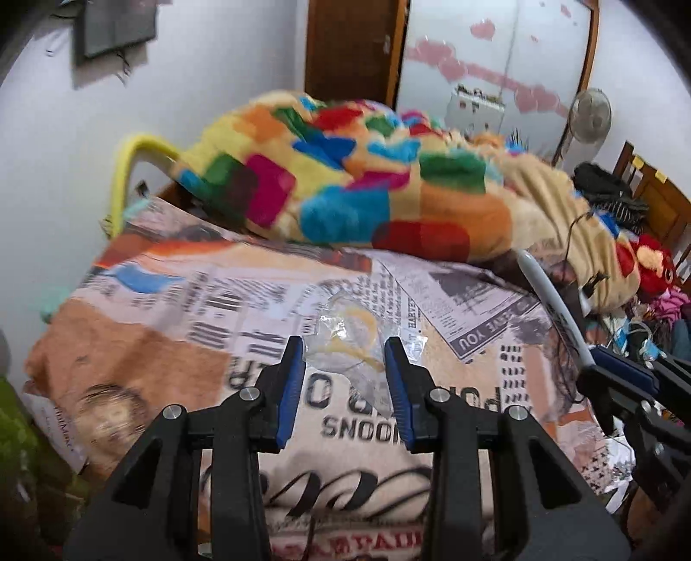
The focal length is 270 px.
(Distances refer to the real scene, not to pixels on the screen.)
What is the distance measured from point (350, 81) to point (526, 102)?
1.628 metres

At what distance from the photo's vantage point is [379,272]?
0.398m

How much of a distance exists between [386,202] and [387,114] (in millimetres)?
540

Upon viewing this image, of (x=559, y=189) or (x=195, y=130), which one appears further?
(x=195, y=130)

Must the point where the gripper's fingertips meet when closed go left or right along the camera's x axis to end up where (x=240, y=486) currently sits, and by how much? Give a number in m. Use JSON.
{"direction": "left", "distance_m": 0.024}

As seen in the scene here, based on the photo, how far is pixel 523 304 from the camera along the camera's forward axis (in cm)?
37.2

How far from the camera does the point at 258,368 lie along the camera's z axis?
0.291m

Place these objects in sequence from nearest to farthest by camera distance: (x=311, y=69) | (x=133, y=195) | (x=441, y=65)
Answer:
(x=133, y=195)
(x=441, y=65)
(x=311, y=69)

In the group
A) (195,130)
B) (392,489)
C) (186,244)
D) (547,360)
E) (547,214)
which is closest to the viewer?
(392,489)

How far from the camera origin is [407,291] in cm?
37.8

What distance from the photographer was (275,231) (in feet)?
1.607

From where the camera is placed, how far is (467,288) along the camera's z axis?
1.275 feet

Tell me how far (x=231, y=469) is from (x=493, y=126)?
188.8 centimetres

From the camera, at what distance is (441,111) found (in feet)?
5.301

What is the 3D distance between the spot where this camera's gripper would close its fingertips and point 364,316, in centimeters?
1.8

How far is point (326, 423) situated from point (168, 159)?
1.382m

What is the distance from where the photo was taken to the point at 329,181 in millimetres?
521

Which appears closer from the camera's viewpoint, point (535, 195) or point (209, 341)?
point (209, 341)

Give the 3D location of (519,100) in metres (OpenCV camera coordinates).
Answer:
(1.337, -1.370, 1.364)

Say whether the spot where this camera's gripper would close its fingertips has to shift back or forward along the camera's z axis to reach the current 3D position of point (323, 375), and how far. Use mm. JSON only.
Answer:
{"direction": "forward", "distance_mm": 162}

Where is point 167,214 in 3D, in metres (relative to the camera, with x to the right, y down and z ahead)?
(-0.398, -0.143, 0.485)

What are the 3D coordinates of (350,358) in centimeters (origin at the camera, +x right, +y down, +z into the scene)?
(0.2, 3.7, 11.7)

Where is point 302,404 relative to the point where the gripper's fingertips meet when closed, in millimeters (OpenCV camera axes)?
(-47, 104, 136)

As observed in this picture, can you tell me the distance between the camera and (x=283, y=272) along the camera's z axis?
393 mm

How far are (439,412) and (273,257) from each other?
1.240 feet

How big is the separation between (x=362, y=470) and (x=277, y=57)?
2.592 m

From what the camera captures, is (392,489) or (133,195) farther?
(133,195)
